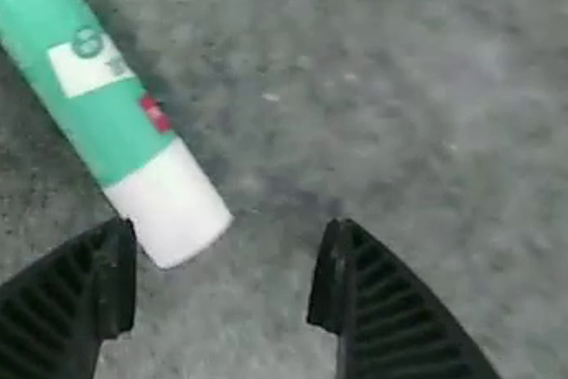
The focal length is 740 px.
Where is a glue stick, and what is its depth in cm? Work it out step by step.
Location: (81, 81)
Endpoints: (48, 109), (122, 57)
Size in pixels = √((122 - 48)² + (109 - 57)²) = 90 px
Real size ≈ 1.9 cm
Distance from the camera = focal length × real size / size in pixels = 740 × 1.9 / 90 = 15.6 cm
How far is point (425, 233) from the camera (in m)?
0.169
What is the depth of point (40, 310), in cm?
10.8
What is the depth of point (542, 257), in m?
0.168
